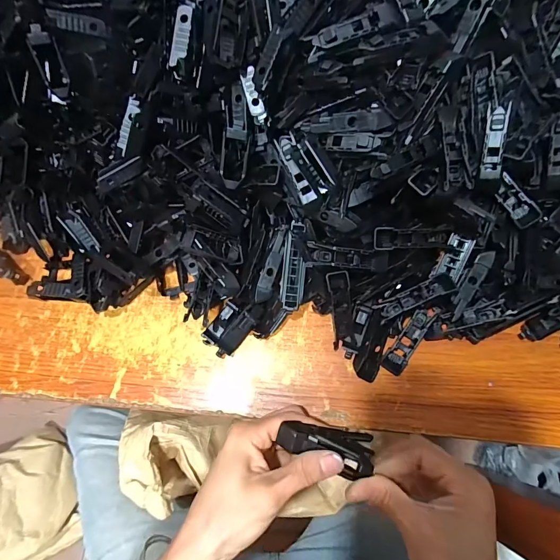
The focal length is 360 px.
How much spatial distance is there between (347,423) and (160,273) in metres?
0.219

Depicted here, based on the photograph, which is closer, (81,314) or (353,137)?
(353,137)

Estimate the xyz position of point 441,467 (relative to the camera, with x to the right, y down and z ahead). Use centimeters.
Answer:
(10.5, 12.2, 23.2)

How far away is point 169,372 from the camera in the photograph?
321 mm

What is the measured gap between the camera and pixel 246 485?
0.226 m

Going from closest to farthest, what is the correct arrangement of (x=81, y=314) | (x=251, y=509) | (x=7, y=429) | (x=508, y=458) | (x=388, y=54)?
(x=251, y=509) < (x=388, y=54) < (x=81, y=314) < (x=508, y=458) < (x=7, y=429)

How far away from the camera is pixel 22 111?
0.312 m

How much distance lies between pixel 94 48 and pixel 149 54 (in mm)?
46

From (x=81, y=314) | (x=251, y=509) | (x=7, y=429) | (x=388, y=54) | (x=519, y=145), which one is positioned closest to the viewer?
(x=251, y=509)

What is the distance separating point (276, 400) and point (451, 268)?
19.0 cm

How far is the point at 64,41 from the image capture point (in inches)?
11.35

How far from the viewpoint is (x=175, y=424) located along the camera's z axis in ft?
1.333

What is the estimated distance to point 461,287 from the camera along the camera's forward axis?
0.305 metres

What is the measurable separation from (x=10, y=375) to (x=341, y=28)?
0.395 metres

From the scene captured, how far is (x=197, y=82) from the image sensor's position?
10.72 inches

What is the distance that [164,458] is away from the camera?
42.1 cm

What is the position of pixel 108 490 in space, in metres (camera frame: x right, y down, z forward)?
(-0.206, 0.254, 0.431)

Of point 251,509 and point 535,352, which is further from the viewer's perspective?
point 535,352

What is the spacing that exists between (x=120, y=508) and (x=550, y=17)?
2.132 ft

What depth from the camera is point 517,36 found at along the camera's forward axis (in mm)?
287

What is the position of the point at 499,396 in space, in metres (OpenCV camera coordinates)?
(0.186, 0.099, 0.303)

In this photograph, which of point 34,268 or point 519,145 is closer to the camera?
point 519,145

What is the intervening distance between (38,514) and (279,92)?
88.1 cm
